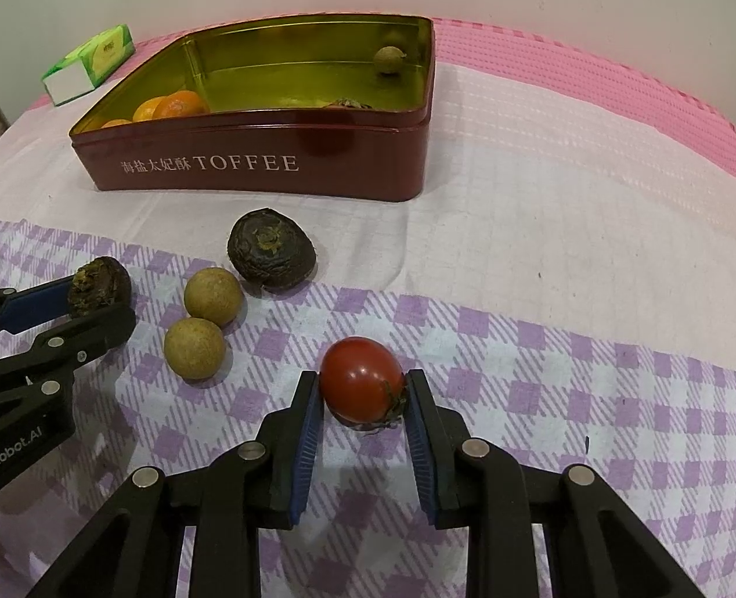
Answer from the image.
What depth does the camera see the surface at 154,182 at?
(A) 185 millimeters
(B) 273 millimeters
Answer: A
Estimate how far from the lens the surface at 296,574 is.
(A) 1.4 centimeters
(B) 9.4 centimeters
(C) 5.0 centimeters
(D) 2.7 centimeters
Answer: B
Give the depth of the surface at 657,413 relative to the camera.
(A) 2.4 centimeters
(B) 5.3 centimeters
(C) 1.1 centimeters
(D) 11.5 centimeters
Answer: D
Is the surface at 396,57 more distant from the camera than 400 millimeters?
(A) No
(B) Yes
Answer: A
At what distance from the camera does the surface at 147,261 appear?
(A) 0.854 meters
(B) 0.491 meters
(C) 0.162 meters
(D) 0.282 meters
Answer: C
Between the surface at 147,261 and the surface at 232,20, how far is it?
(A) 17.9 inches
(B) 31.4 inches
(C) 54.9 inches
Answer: A
